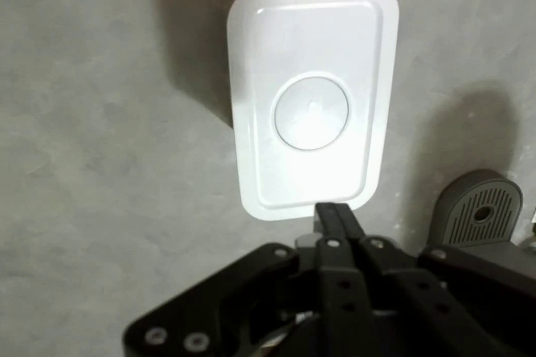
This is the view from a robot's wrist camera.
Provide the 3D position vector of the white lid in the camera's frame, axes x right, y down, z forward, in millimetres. (26, -85, 229)
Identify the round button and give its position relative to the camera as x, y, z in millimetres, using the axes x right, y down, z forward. (29, -50, 250)
